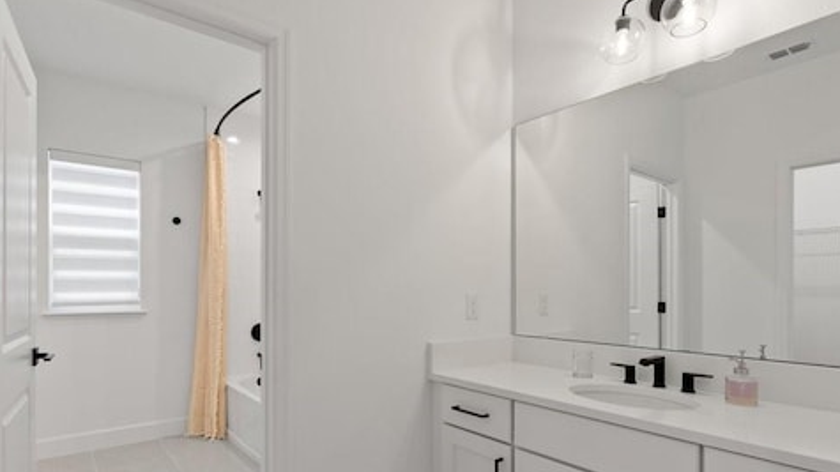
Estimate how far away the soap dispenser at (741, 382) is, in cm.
154.5
